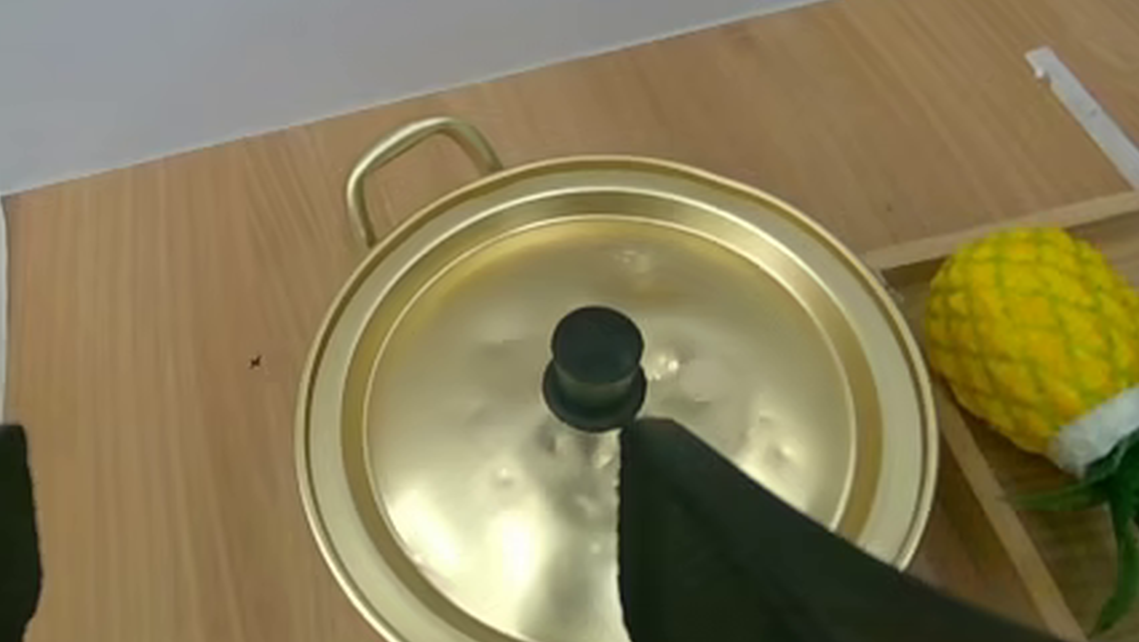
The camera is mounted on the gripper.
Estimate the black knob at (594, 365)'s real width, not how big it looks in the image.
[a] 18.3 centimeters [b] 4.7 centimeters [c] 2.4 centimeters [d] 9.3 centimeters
c
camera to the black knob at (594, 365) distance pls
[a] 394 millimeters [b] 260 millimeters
b
